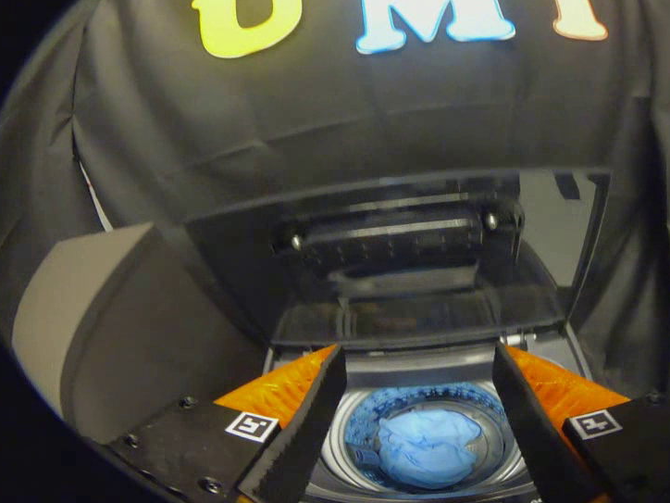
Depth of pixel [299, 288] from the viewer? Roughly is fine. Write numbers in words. three hundred six millimetres
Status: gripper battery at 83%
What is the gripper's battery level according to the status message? The gripper's battery is at 83%.
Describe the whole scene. A gripper with two orange-and-black fingers reaches toward an open top-loading washing machine with light blue fabric inside its drum. The raised lid is dark and see-through, and black cloth hangs behind it. Colourful letters are partly visible along the top, and a grey boxy object stands on the left.
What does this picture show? It shows a gripper held over an open top-loading washer with blue cloth in it, in front of a black fabric backdrop with colourful letters.
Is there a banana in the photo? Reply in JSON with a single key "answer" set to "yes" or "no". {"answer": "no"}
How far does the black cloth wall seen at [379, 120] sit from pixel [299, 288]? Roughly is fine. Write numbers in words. five hundred seventeen millimetres
